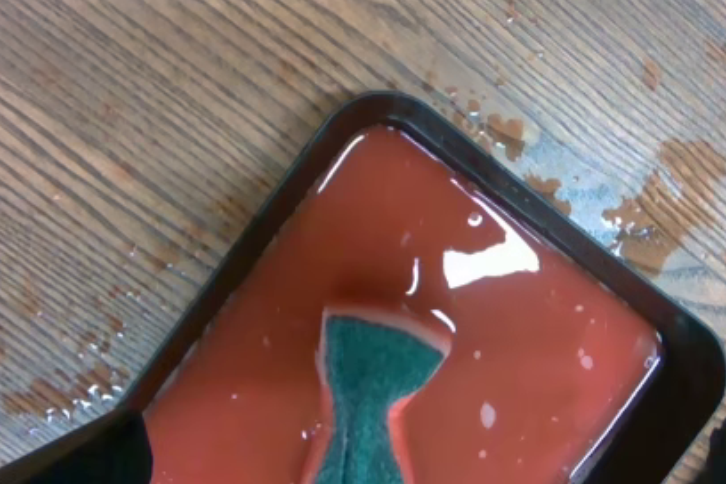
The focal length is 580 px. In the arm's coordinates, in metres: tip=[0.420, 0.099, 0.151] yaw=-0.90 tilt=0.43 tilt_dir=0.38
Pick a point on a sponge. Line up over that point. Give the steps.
Sponge: at (383, 351)
Going straight down, the gripper lands at: (380, 296)
Offset right in the picture ≈ -0.001 m
Offset up in the picture ≈ -0.017 m
Picture right, in the arm's axes = (cos(yaw), sin(yaw)) = (cos(-0.90), sin(-0.90)) = (0.622, -0.783)
Picture up, in the arm's axes = (-sin(yaw), cos(yaw)) = (0.783, 0.622)
Move = offset right * picture right + offset up * picture up = -0.001 * (0.622, -0.783) + (-0.017) * (0.783, 0.622) = (-0.014, -0.010) m
Goal = tip + move = (0.420, 0.099) + (-0.014, -0.010) = (0.406, 0.089) m
Length of the move = sqrt((-0.014)^2 + (-0.010)^2) = 0.017 m
Lined up already (within 0.02 m)? 0.017 < 0.02, so yes
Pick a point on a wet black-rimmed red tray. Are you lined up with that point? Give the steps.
Wet black-rimmed red tray: at (639, 449)
Going straight down, the gripper lands at: (380, 296)
Offset right in the picture ≈ 0.114 m
Offset up in the picture ≈ -0.067 m
Picture right, in the arm's axes = (cos(yaw), sin(yaw)) = (cos(-0.90), sin(-0.90)) = (0.622, -0.783)
Picture up, in the arm's axes = (-sin(yaw), cos(yaw)) = (0.783, 0.622)
Move = offset right * picture right + offset up * picture up = 0.114 * (0.622, -0.783) + (-0.067) * (0.783, 0.622) = (0.018, -0.131) m
Goal = tip + move = (0.420, 0.099) + (0.018, -0.131) = (0.438, -0.032) m
Length of the move = sqrt(0.018^2 + (-0.131)^2) = 0.132 m
Lined up (within 0.02 m)? 0.132 >= 0.02, so no
